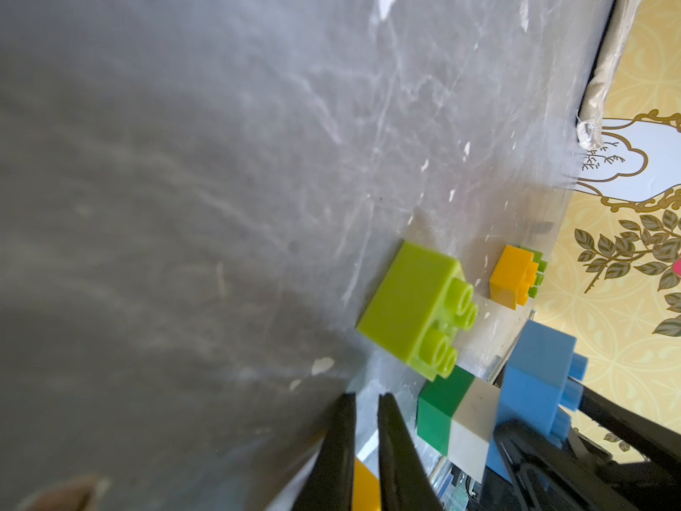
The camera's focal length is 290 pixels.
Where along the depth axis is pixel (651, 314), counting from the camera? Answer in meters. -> Its depth is about 0.477 meters.
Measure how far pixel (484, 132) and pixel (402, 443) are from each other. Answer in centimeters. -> About 11.0 centimeters.
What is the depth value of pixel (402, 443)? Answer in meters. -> 0.071 meters or so.
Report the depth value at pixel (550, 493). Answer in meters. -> It's roughly 0.126 meters from the lens.
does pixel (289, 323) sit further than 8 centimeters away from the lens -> nope
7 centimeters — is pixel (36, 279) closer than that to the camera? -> yep
